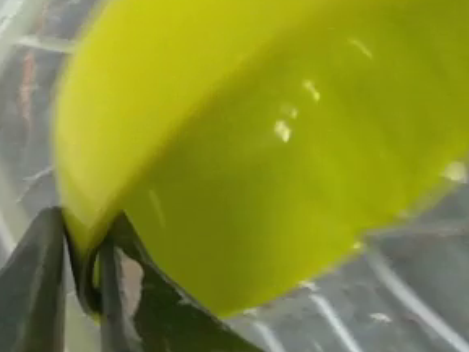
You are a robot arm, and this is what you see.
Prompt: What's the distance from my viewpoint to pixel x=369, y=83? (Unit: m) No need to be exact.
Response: 0.19 m, roughly.

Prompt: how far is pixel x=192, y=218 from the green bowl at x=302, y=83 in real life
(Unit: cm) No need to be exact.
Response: Just about 5 cm.

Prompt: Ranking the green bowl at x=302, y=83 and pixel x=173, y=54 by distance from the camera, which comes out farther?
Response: Probably the green bowl at x=302, y=83.

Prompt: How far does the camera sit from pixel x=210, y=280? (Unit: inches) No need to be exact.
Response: Somewhere near 7 in.

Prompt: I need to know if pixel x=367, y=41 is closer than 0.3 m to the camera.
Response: yes

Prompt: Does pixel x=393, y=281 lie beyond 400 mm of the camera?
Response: no

